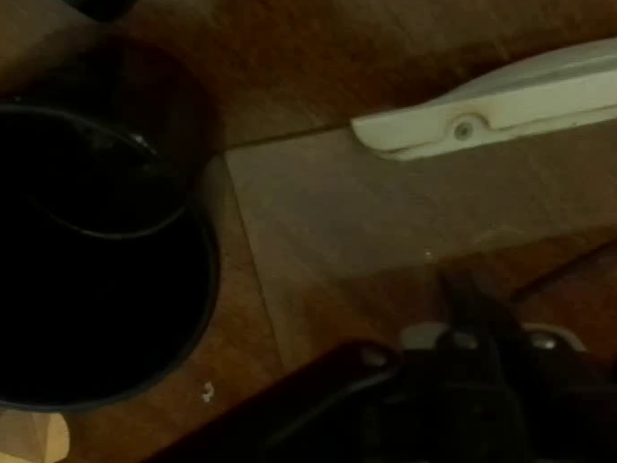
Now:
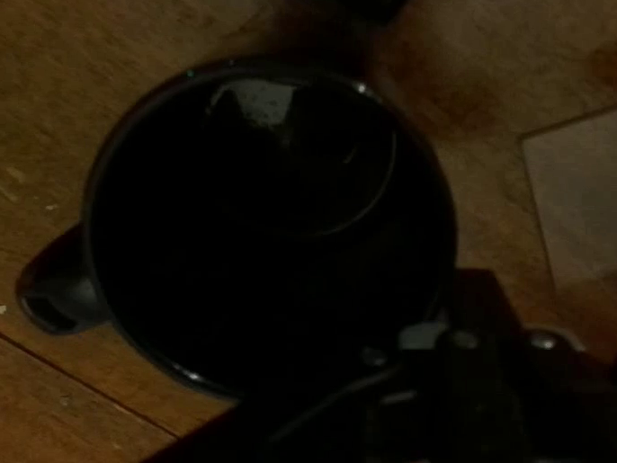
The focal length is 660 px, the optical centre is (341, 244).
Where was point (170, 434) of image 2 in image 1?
out of view
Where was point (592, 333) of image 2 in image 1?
[317, 329]
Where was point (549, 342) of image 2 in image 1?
on the gripper
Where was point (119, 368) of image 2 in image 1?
out of view
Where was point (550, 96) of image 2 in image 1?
[278, 110]
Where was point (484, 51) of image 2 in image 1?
[215, 59]
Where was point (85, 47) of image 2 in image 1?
out of view
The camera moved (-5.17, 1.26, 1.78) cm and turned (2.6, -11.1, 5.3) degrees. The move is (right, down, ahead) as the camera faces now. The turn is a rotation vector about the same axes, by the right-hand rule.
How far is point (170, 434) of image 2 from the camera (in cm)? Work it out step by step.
Match in image 1: out of view, so can't triangulate
Depth: about 28.4 cm
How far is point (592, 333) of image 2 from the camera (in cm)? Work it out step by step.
Match in image 1: (317, 329)
Lens distortion: small
With the camera's turn undone = (317, 329) rotated by (-2.6, 11.1, -5.3) degrees = (455, 357)
Disparity in x = 455 - 592 = -137 px
Pixels from centre = 455 - 341 = 114 px
Depth = (focal length * move right - pixels from centre * move ahead) / disparity = (660 * (-5.17) - 114 * 1.78) / (-137) = (-3412.2 - 202.92) / (-137) = -3615.12 / (-137) = 26.4 cm
